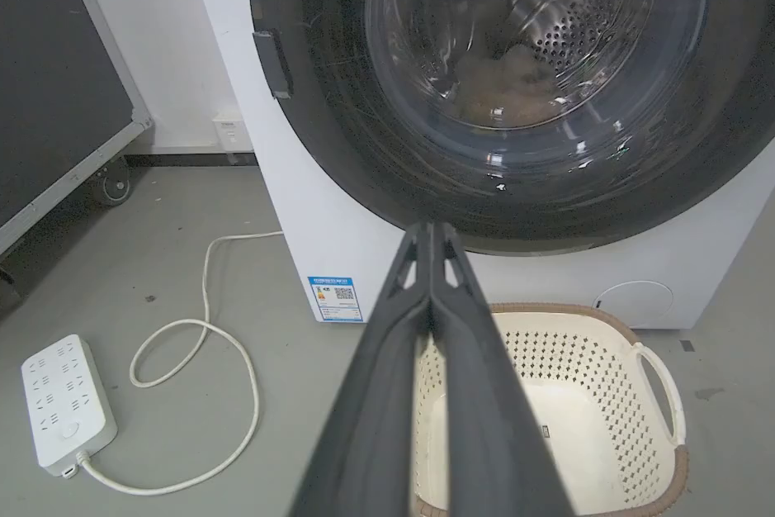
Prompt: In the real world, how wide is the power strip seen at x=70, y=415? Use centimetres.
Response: 11.2 cm

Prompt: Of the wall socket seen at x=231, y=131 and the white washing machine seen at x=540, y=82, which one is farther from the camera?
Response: the wall socket

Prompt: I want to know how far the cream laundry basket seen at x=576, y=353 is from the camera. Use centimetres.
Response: 55.7 cm

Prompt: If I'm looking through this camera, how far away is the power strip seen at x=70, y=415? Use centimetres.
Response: 57.3 cm

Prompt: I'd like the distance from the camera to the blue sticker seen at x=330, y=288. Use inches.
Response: 24.4 in

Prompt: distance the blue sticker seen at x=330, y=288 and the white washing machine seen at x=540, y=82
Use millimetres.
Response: 421 mm

